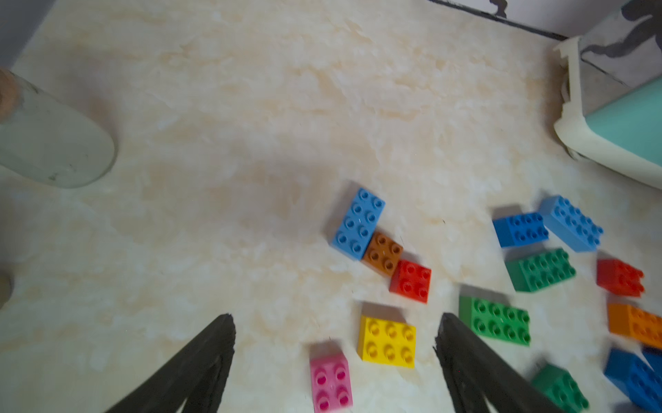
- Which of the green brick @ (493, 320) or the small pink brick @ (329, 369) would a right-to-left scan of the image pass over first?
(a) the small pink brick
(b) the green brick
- b
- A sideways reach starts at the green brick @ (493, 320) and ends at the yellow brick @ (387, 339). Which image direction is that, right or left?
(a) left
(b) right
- a
